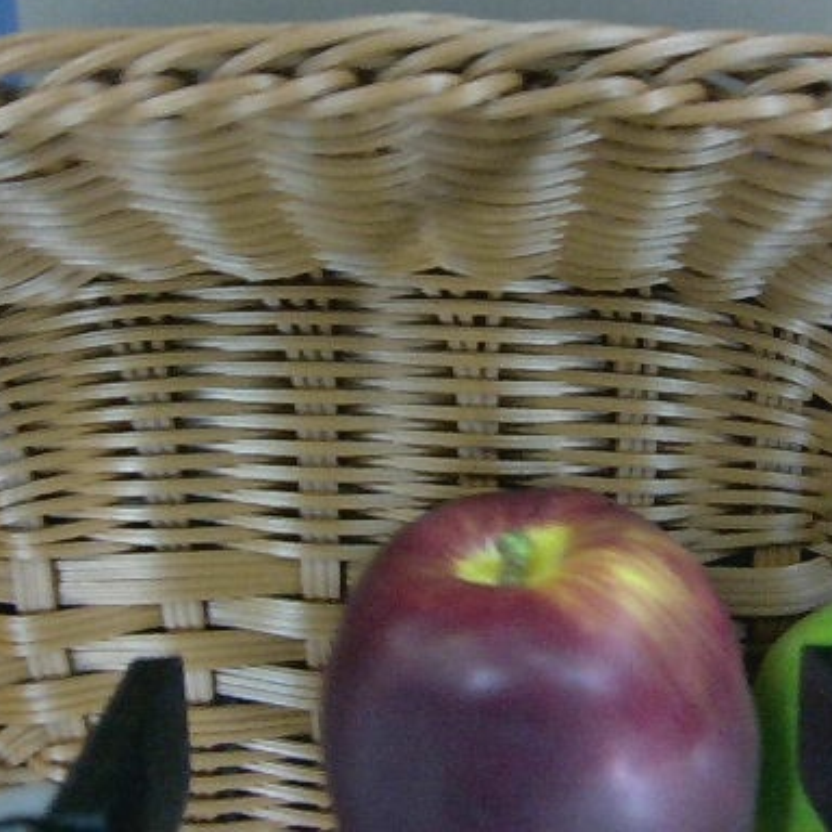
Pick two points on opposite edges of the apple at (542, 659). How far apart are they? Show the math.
Physical span ≈ 7.2 cm
Opposite edges: (330, 659), (739, 659)
Span in the image = 739 − 330 = 409 px
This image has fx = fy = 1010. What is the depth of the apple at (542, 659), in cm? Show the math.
Depth = focal length × physical span / span in the image = 1010 × 7.2 / 409 = 17.8 cm
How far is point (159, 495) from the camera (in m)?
0.22
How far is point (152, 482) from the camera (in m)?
0.21
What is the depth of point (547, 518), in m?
0.19
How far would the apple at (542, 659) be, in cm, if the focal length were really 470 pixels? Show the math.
Depth = focal length × physical span / span in the image = 470 × 7.2 / 409 = 8.3 cm
